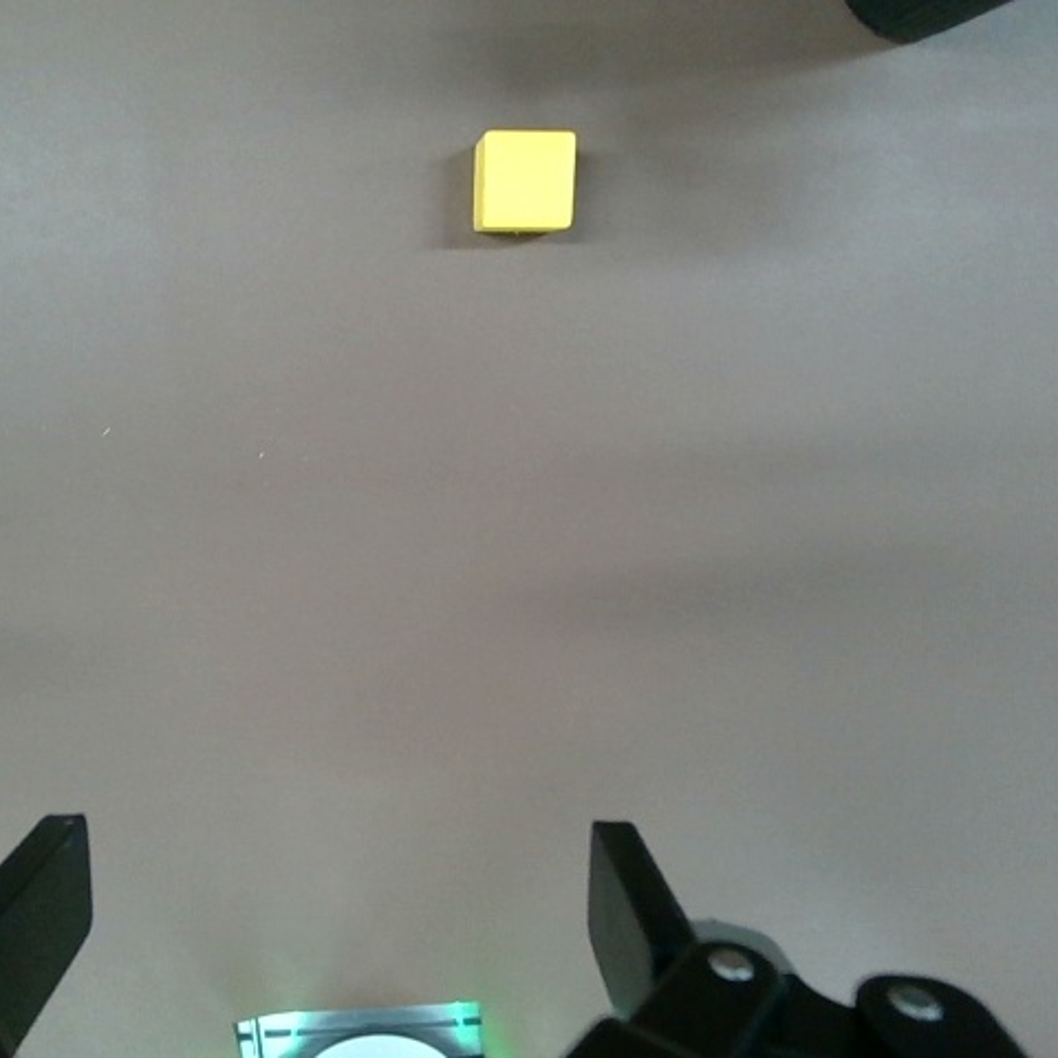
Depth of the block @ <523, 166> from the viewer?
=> 0.461 m.
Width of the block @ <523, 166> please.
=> 0.054 m.
